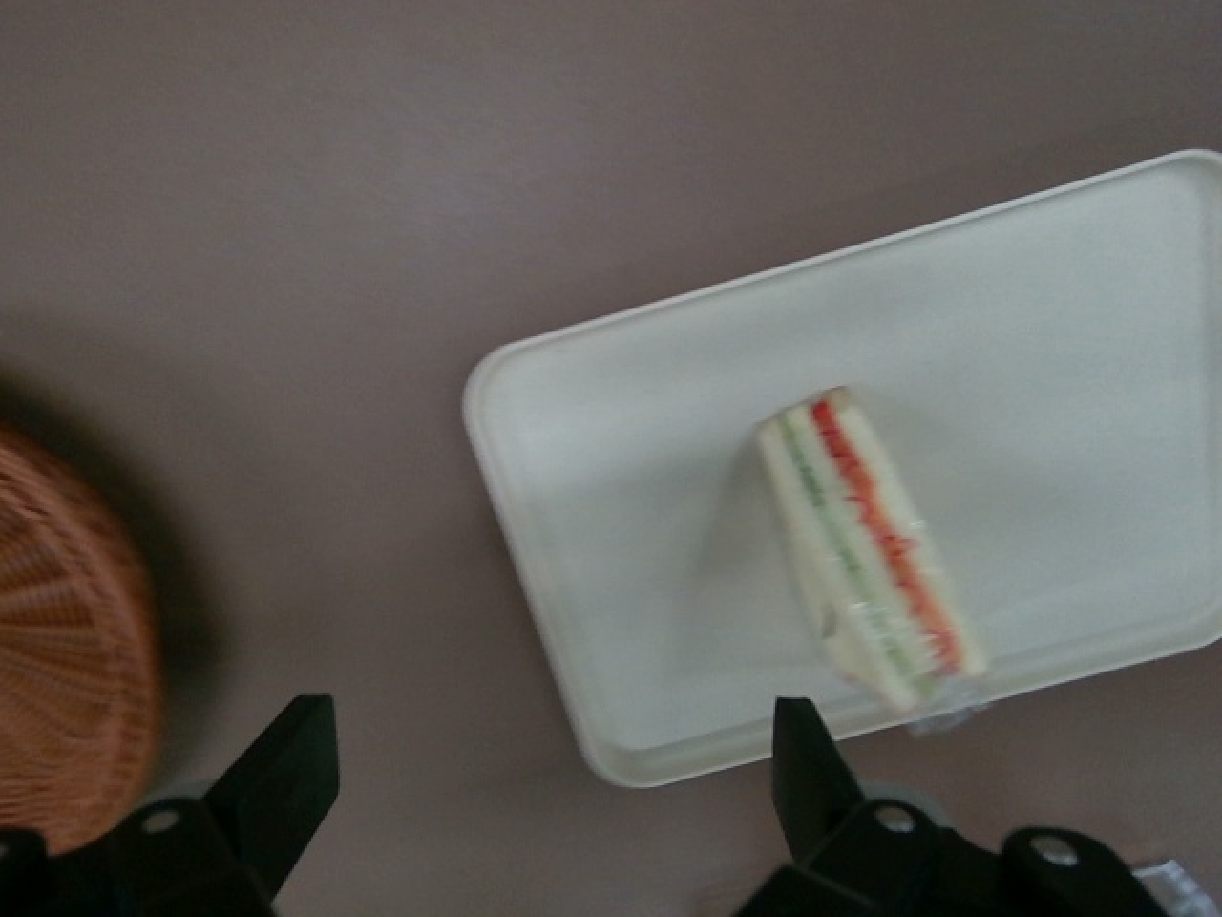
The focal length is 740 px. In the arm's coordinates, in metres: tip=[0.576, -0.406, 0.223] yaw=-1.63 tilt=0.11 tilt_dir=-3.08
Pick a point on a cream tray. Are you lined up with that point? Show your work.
Cream tray: at (631, 478)
Where the gripper would land: (582, 453)
Offset right in the image ≈ 0.024 m
Offset up in the image ≈ -0.015 m
Image right, in the arm's axes = (cos(yaw), sin(yaw)) = (cos(-1.63), sin(-1.63)) = (-0.059, -0.998)
Image up, in the arm's axes = (-sin(yaw), cos(yaw)) = (0.998, -0.059)
Move = offset right · image right + offset up · image up = 0.024 · (-0.059, -0.998) + (-0.015) · (0.998, -0.059) = (-0.016, -0.023) m
New position = tip + move = (0.576, -0.406) + (-0.016, -0.023) = (0.560, -0.429) m
Distance to move = √((-0.016)² + (-0.023)²) = 0.028 m
Lined up (within 0.02 m)? 0.028 ≥ 0.02, so no
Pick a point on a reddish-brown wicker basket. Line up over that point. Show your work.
Reddish-brown wicker basket: at (67, 650)
Where the gripper would land: (582, 453)
Offset right in the image ≈ -0.273 m
Offset up in the image ≈ -0.098 m
Image right, in the arm's axes = (cos(yaw), sin(yaw)) = (cos(-1.63), sin(-1.63)) = (-0.059, -0.998)
Image up, in the arm's axes = (-sin(yaw), cos(yaw)) = (0.998, -0.059)
Move = offset right · image right + offset up · image up = -0.273 · (-0.059, -0.998) + (-0.098) · (0.998, -0.059) = (-0.082, 0.278) m
New position = tip + move = (0.576, -0.406) + (-0.082, 0.278) = (0.494, -0.128) m
Distance to move = √((-0.082)² + 0.278²) = 0.290 m
Lined up already (within 0.02 m)? 0.290 ≥ 0.02, so no
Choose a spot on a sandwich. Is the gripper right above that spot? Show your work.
Sandwich: at (877, 554)
Where the gripper would land: (582, 453)
Offset right in the image ≈ 0.129 m
Offset up in the image ≈ -0.031 m
Image right, in the arm's axes = (cos(yaw), sin(yaw)) = (cos(-1.63), sin(-1.63)) = (-0.059, -0.998)
Image up, in the arm's axes = (-sin(yaw), cos(yaw)) = (0.998, -0.059)
Move = offset right · image right + offset up · image up = 0.129 · (-0.059, -0.998) + (-0.031) · (0.998, -0.059) = (-0.039, -0.127) m
New position = tip + move = (0.576, -0.406) + (-0.039, -0.127) = (0.537, -0.533) m
Distance to move = √((-0.039)² + (-0.127)²) = 0.133 m
Lined up (within 0.02 m)? 0.133 ≥ 0.02, so no
